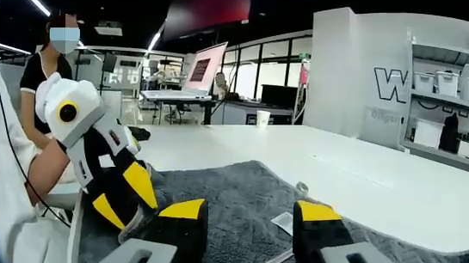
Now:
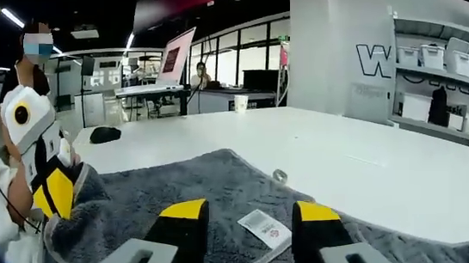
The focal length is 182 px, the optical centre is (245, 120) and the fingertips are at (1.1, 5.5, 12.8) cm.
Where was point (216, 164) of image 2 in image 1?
[247, 173]
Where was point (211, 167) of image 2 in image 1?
[243, 175]
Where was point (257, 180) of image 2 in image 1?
[284, 189]
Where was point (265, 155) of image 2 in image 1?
[288, 168]
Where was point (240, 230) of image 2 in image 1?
[273, 227]
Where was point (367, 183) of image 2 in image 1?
[375, 199]
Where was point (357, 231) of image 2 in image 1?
[365, 236]
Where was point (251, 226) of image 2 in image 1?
[283, 224]
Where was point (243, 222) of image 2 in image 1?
[275, 221]
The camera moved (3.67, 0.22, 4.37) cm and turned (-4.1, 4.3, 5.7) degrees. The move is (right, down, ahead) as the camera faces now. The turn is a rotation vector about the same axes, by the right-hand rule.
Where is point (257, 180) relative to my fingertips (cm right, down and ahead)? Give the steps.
Same point in image 1: (284, 189)
Lens distortion: too large to triangulate
Estimated depth ~ 26.1 cm
Right of the camera ~ 1.9 cm
Down from the camera ~ 8.8 cm
From the fingertips = (right, down, depth) - fingertips = (1.9, 8.8, 26.1) - (1.1, 5.5, 12.8) = (0.8, 3.3, 13.3) cm
Is that point where the fingertips would close? no
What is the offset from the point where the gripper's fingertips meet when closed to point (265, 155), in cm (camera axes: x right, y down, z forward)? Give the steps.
Same point in image 1: (288, 168)
Lens distortion: too large to triangulate
Estimated depth ~ 38.0 cm
Right of the camera = (x - centre x) * depth / focal length = (265 - 245) * 38.0 / 182 = 4.2 cm
Down from the camera = (y - centre y) * depth / focal length = (155 - 120) * 38.0 / 182 = 7.3 cm
From the fingertips = (right, down, depth) - fingertips = (4.2, 7.3, 38.0) - (1.1, 5.5, 12.8) = (3.1, 1.8, 25.2) cm
Is that point where the fingertips would close? no
